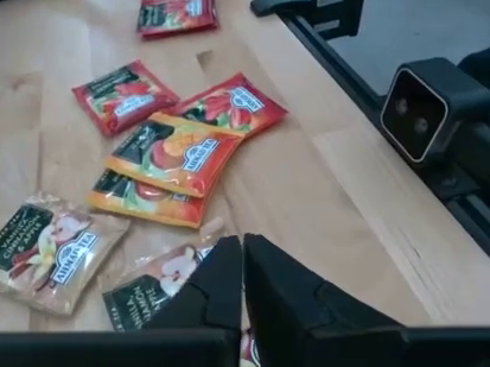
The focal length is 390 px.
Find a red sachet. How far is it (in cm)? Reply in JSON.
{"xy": [183, 13], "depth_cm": 37.5}
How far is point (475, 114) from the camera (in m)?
0.187
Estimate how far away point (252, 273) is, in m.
0.089
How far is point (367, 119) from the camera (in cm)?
25.8
